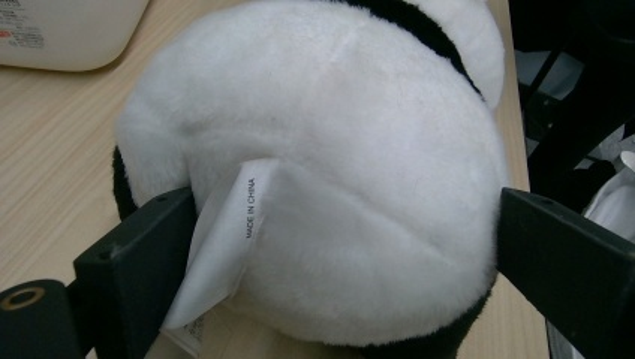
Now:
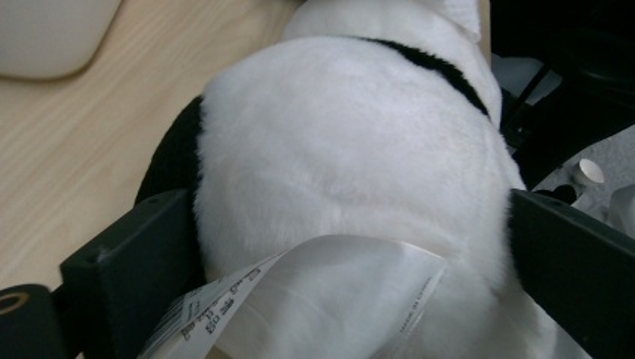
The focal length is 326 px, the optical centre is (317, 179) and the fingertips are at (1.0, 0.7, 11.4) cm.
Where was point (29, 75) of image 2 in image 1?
[69, 68]
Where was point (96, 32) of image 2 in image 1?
[129, 26]
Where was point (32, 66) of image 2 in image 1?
[72, 56]
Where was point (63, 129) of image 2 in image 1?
[100, 114]
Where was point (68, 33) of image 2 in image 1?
[104, 24]
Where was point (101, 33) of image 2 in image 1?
[133, 28]
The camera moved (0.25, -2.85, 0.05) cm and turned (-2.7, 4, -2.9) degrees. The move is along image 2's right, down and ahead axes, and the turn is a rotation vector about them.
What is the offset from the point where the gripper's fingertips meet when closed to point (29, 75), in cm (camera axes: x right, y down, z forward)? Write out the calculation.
Same point in image 1: (69, 68)
Lens distortion: small
With the camera's turn undone = (69, 68) rotated by (2.7, -4, 2.9) degrees = (33, 29)
Parallax in y = 29 − 75 = -46 px
Pixels from centre = 29 − 179 = -150 px
Depth = (focal length × move down − pixels from centre × move ahead) ÷ parallax = (326 × (-2.85) − (-150) × 0.05) ÷ (-46) = (-929.1 − (-7.5)) ÷ (-46) = -921.6 ÷ (-46) = 20.0 cm
Right of the camera ≈ -17.9 cm
Down from the camera ≈ -6.5 cm
From the fingertips = (right, down, depth) − fingertips = (-17.9, -6.5, 20.0) − (1.0, 0.7, 11.4) = (-18.9, -7.2, 8.6) cm
Between the fingers? no
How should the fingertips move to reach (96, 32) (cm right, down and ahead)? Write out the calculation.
Same point in image 1: (129, 26)
Lens distortion: small
With the camera's turn undone = (129, 26) rotated by (2.7, -4, 2.9) degrees = (101, -11)
Parallax in y = -11 − 32 = -43 px
Pixels from centre = -11 − 179 = -190 px
Depth = (focal length × move down − pixels from centre × move ahead) ÷ parallax = (326 × (-2.85) − (-190) × 0.05) ÷ (-43) = (-929.1 − (-9.5)) ÷ (-43) = -919.6 ÷ (-43) = 21.4 cm
Right of the camera ≈ -14.7 cm
Down from the camera ≈ -9.8 cm
From the fingertips = (right, down, depth) − fingertips = (-14.7, -9.8, 21.4) − (1.0, 0.7, 11.4) = (-15.7, -10.5, 10.0) cm
Between the fingers? no
